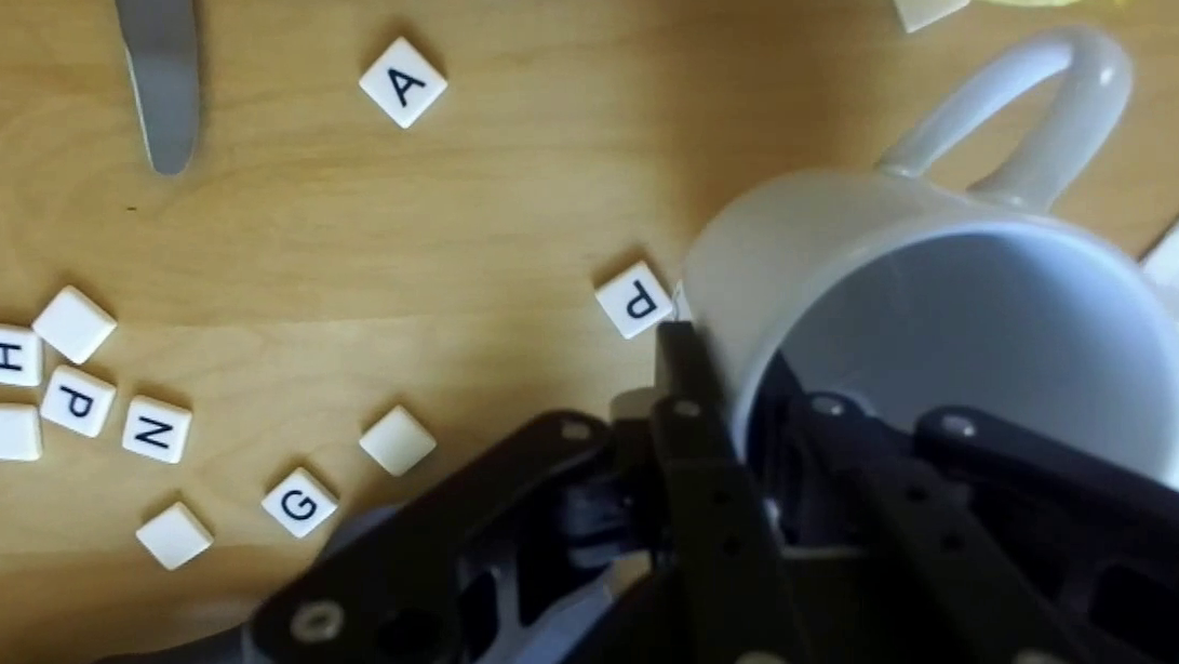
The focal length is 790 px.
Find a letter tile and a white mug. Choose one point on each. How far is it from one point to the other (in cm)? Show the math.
Letter tile: at (632, 301), depth: about 24.6 cm
White mug: at (968, 328), depth: about 19.1 cm
Difference in the image plane: about 7.7 cm
Depth difference = 24.6 - 19.1 = 5.5 cm
Total distance = sqrt(difference in the image plane^2 + depth difference^2) = sqrt(7.7^2 + 5.5^2) = 9.5 cm
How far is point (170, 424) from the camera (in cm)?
25.8
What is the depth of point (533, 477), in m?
0.108
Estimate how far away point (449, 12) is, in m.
0.225
